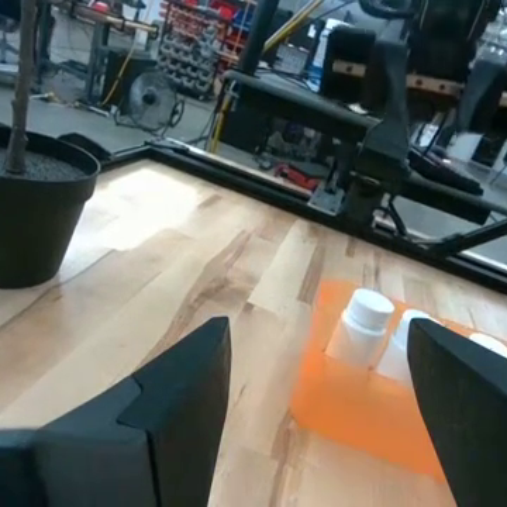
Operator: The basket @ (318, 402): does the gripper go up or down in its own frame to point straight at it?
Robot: down
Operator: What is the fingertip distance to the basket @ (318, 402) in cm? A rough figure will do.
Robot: 21 cm
